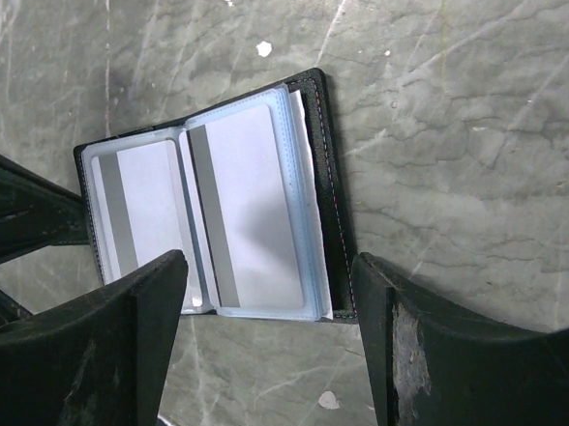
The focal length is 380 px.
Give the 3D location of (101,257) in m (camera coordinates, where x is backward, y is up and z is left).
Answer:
(-0.217, -0.026, 0.106)

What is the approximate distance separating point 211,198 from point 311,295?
2.49 inches

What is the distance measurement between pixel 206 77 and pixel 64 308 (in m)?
0.130

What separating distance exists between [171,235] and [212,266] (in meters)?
0.028

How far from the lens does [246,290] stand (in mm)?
172

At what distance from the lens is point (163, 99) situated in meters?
0.205

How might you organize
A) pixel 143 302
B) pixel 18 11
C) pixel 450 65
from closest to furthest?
pixel 143 302
pixel 450 65
pixel 18 11

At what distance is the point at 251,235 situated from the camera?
166 millimetres

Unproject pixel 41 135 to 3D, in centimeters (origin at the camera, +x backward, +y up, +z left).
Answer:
(-28.5, 5.9, 18.4)

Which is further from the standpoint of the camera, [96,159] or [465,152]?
[96,159]

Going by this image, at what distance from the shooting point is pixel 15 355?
5.4 centimetres

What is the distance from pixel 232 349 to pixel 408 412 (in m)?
0.135

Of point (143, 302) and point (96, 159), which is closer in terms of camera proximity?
point (143, 302)

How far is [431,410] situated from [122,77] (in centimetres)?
22.6

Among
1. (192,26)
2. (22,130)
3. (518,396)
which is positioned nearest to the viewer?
(518,396)

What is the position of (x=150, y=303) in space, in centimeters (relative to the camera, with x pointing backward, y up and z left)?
(-10.8, -2.6, 3.8)

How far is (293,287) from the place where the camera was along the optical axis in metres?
0.157

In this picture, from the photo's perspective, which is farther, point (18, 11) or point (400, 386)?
point (18, 11)

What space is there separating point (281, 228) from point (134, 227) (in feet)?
0.294

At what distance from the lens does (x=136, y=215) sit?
0.653 feet

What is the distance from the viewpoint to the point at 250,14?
0.166m

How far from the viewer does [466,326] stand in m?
0.071

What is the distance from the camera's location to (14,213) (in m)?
0.206
